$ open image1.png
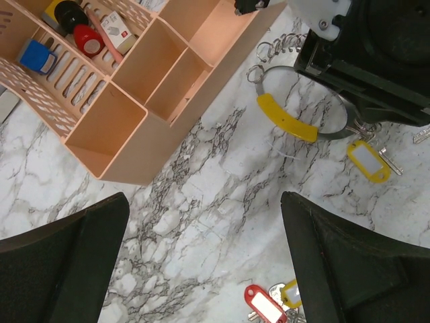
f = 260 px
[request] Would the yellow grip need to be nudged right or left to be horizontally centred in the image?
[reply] Left.
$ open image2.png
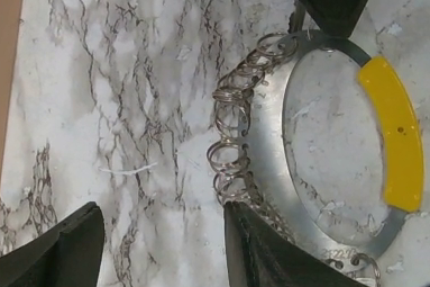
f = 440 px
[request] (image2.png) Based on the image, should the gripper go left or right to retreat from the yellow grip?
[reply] Left.
